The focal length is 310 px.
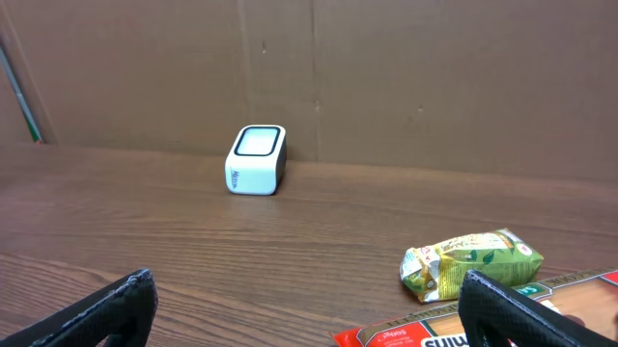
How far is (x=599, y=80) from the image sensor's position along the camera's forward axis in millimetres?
468

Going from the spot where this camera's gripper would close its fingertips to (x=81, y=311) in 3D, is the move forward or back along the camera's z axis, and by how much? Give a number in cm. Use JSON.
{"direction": "back", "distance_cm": 2.8}

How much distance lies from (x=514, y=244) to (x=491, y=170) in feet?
0.943

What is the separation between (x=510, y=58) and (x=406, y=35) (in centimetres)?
16.6

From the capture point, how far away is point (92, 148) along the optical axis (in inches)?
31.46

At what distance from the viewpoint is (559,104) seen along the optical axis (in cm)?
49.5

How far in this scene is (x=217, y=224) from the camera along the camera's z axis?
0.463m

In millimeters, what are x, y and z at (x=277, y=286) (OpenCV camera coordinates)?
(-31, 127, 345)

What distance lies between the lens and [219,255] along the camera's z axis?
398mm

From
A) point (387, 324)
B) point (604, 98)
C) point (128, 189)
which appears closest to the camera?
point (387, 324)

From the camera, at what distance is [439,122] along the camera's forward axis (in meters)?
0.560

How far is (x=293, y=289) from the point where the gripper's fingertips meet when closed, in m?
0.262

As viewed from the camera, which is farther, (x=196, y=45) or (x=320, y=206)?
(x=196, y=45)

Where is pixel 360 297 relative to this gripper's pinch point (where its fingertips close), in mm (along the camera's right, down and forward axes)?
(57, 96, 231)

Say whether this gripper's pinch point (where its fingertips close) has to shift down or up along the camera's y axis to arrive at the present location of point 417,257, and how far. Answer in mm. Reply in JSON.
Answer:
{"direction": "down", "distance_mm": 53}

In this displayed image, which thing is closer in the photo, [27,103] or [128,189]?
[128,189]

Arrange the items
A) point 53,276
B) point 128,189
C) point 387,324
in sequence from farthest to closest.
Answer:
point 128,189 > point 53,276 > point 387,324

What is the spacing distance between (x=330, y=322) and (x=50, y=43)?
90.4 centimetres

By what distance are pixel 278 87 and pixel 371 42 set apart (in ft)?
0.638

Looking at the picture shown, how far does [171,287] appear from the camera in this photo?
0.350 metres

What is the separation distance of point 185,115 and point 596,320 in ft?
2.397

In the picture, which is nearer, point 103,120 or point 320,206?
point 320,206

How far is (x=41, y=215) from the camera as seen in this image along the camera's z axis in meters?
0.506

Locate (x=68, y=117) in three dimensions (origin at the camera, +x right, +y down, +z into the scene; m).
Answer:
(-0.639, -0.148, 0.832)

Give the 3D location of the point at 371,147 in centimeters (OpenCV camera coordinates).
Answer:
(12.8, -4.8, 61.8)

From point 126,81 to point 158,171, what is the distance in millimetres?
250

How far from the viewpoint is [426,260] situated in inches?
12.38
